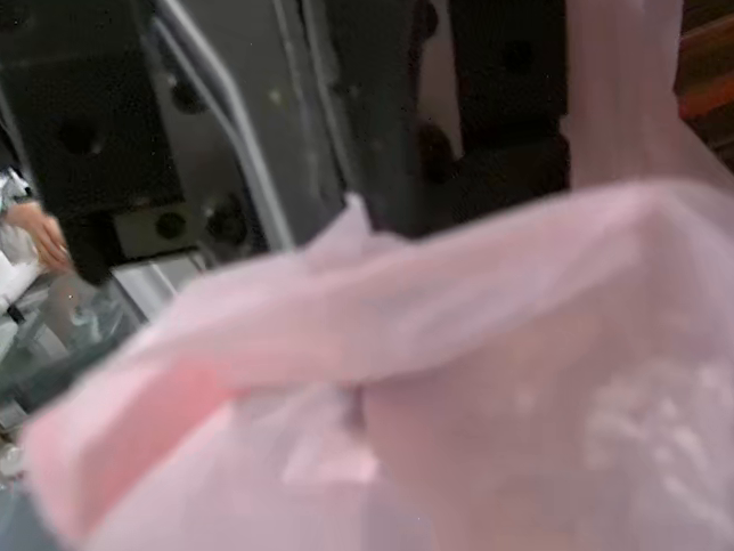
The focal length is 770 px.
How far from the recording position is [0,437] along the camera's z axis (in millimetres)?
1036

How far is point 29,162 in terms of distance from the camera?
14.2 centimetres

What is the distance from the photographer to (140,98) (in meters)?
0.138

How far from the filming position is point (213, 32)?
9.9 cm
